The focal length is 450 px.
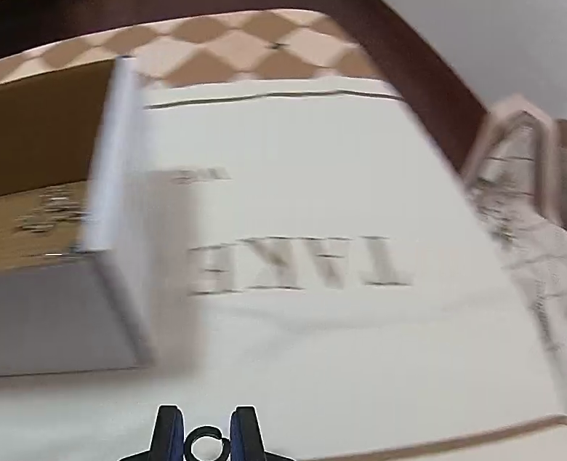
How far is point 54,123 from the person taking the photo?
200 millimetres

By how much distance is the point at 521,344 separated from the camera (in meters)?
0.180

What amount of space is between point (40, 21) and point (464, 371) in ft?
6.417

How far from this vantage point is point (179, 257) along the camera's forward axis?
19.8 cm

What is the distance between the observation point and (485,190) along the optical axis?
0.542 m

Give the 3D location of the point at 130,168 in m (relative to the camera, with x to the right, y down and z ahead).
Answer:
(-0.055, -0.024, 0.158)

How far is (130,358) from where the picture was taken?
0.155m

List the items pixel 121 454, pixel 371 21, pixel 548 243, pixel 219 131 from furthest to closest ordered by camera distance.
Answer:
pixel 371 21 > pixel 548 243 > pixel 219 131 > pixel 121 454

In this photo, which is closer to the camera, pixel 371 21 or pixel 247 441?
pixel 247 441

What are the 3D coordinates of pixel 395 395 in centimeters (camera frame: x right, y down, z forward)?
(4.5, 6.2, 16.1)

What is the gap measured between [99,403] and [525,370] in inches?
7.10

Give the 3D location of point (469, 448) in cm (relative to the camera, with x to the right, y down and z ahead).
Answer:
(7.6, 7.9, 14.8)

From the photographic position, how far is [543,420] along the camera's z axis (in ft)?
0.512

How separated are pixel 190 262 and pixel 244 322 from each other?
0.128 feet

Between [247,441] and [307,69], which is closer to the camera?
[247,441]

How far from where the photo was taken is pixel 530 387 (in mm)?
166

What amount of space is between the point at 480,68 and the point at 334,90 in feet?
2.856

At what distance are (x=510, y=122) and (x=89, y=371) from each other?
1.832 feet

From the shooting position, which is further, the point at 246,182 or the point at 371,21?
the point at 371,21

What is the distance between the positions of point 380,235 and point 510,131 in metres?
0.416

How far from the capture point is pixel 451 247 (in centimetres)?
21.2

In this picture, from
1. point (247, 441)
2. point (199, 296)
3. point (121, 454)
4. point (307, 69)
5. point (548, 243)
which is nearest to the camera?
point (247, 441)

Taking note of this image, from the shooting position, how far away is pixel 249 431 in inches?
3.68
